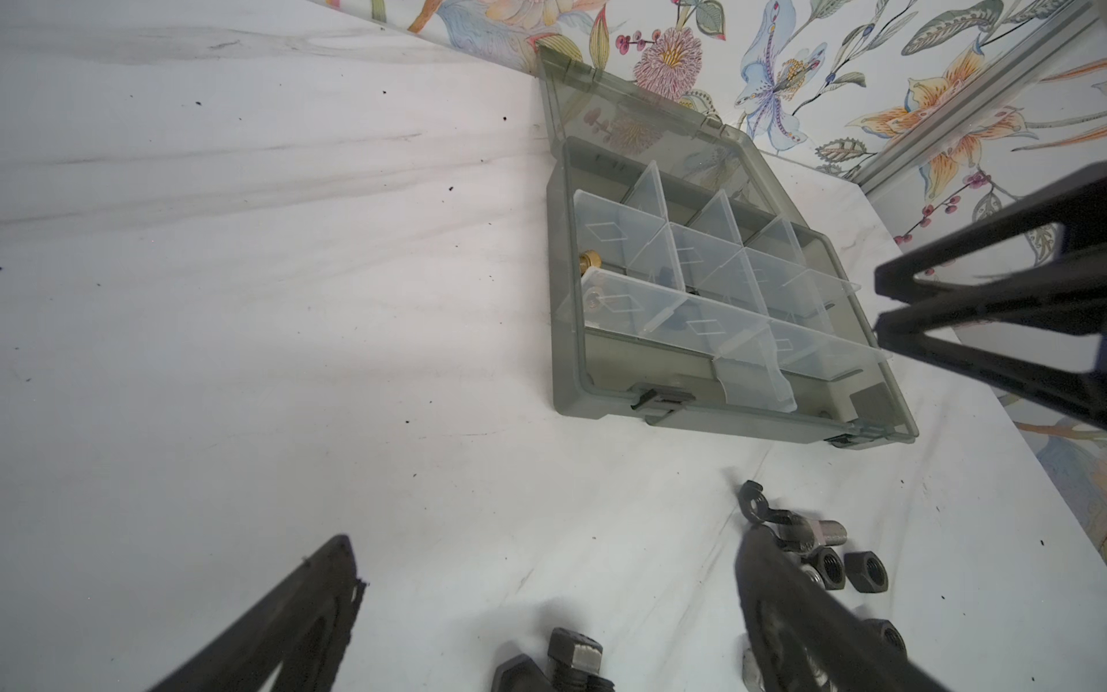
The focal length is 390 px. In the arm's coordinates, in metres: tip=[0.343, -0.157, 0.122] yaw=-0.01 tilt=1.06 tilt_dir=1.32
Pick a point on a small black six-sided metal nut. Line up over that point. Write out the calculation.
Small black six-sided metal nut: pixel (824, 558)
Spot straight below the gripper: (458, 570)
Offset right in the image ≈ 0.233 m
Offset up in the image ≈ 0.007 m
Image right, in the arm's axes = (cos(yaw), sin(yaw)) = (cos(-0.01), sin(-0.01)) = (1.000, -0.010)
Image up, in the arm's axes = (-sin(yaw), cos(yaw)) = (0.010, 1.000)
Move = offset right × image right + offset up × image up = 0.233 × (1.000, -0.010) + 0.007 × (0.010, 1.000) = (0.233, 0.005) m
Target = tip + move = (0.343, -0.157) + (0.233, 0.005) = (0.576, -0.152) m
Length of the move = √(0.233² + 0.005²) = 0.233 m
Lined up before moving (within 0.02 m)? 0.233 ≥ 0.02, so no
